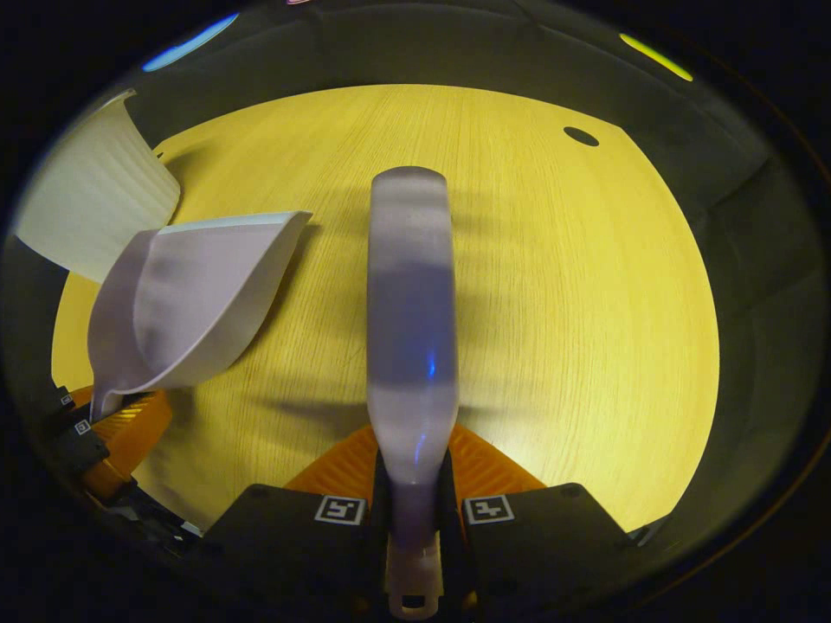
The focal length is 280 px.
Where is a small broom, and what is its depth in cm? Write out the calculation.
Location: (411, 320)
Opposite edges: (367, 393), (456, 393)
Span in the image = 456 − 367 = 89 px
True span ≈ 3.2 cm
Depth = focal length × true span ÷ span in the image = 280 × 3.2 ÷ 89 = 10.1 cm
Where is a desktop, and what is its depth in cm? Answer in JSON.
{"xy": [588, 303], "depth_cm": 16.6}
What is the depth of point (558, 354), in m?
0.16
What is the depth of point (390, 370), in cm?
9.4
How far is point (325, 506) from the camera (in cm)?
6.4
